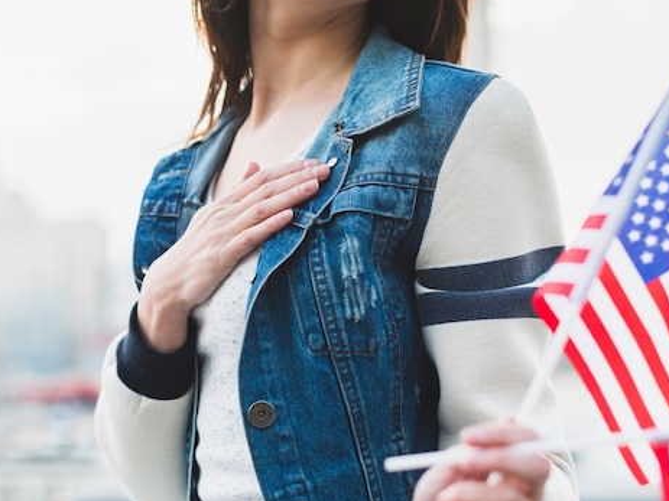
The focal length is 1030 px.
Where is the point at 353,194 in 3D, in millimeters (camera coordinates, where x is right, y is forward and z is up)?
(15, 852, 46)

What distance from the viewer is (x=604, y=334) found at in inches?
32.0

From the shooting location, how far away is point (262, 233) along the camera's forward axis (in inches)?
34.3

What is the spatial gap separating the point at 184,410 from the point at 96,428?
0.15m

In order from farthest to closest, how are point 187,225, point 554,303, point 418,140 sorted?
point 187,225
point 418,140
point 554,303

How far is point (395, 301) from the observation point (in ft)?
2.75

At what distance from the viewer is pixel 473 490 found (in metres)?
0.60

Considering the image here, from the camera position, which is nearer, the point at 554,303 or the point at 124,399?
the point at 554,303

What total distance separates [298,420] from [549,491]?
0.21m

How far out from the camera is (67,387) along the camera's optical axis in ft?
25.5

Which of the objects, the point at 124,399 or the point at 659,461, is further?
the point at 124,399

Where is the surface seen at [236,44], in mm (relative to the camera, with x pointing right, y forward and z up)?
(-106, 1127, 223)

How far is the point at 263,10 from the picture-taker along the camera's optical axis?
1.07m

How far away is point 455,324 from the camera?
0.82 meters

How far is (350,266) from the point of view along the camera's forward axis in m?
0.84

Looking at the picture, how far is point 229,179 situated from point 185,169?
6cm

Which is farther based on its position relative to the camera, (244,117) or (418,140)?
(244,117)

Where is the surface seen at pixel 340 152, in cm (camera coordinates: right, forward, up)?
(0, 89, 8)

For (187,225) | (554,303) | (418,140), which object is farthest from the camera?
(187,225)

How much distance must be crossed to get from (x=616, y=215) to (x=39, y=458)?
5599 mm

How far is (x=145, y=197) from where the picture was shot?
1066 millimetres

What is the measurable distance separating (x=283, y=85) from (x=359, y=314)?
33 cm

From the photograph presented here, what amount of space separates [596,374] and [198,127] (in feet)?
1.89
